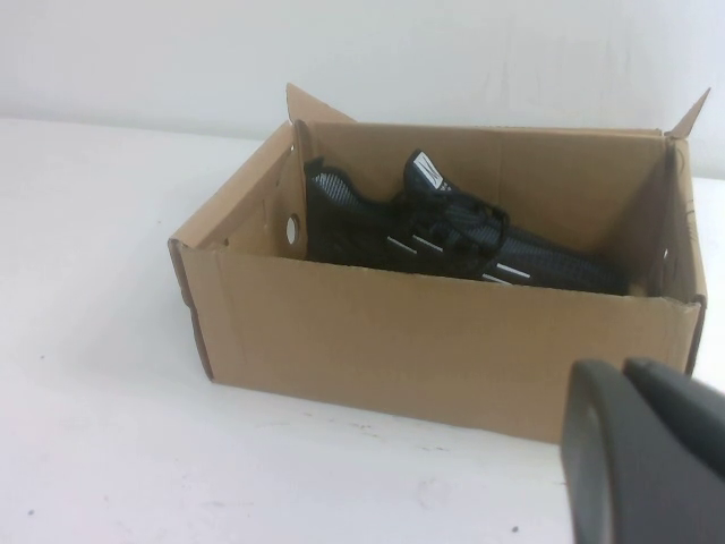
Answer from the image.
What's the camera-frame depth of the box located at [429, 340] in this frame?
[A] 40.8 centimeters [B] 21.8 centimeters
[A]
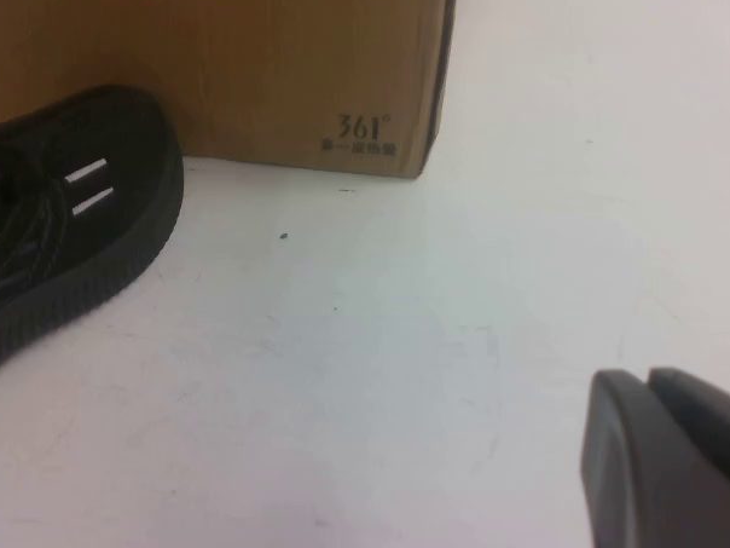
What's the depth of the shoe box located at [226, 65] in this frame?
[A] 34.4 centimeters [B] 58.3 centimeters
[A]
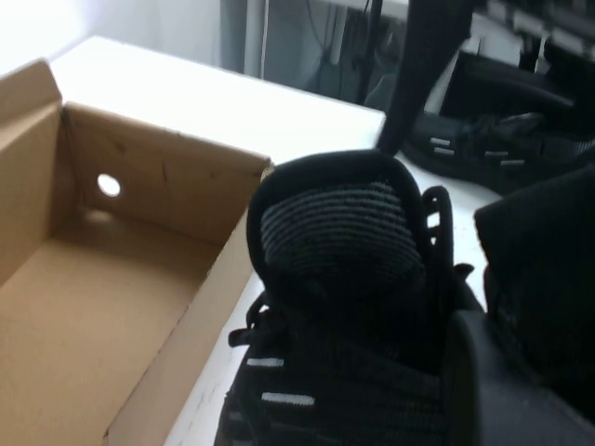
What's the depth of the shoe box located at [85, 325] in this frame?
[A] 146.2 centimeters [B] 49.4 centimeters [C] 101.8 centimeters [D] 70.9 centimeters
[B]
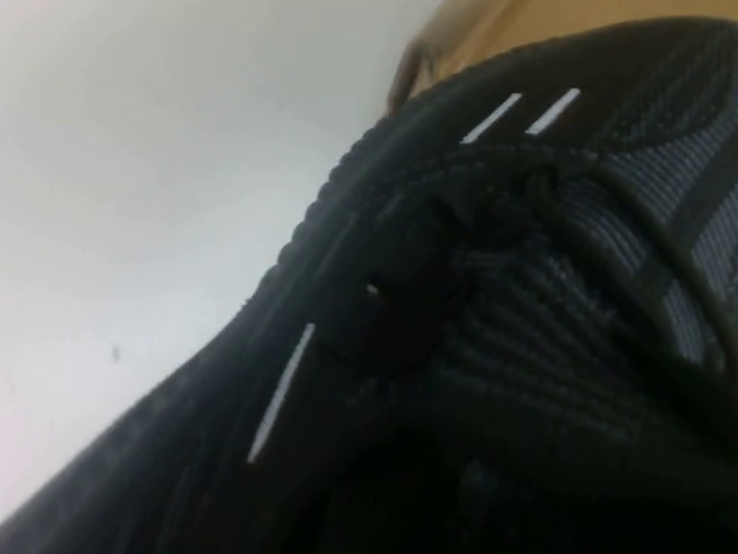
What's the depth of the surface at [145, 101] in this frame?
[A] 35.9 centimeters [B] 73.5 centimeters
[A]
